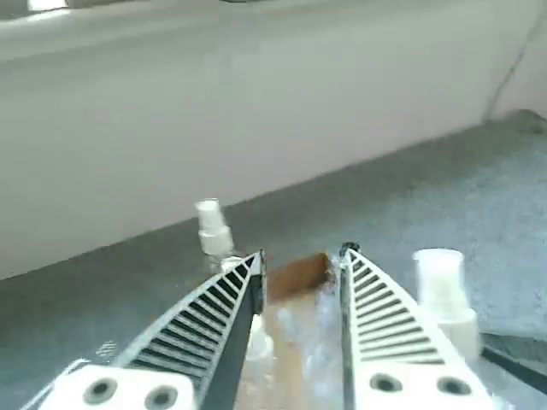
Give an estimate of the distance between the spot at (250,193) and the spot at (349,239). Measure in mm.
160 mm.

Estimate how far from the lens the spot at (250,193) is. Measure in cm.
55.1 cm.

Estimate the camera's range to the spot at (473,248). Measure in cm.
44.0 cm.

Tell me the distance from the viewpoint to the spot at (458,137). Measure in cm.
65.4 cm.

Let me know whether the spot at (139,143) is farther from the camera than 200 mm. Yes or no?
Yes.

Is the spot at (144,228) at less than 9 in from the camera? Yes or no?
No.

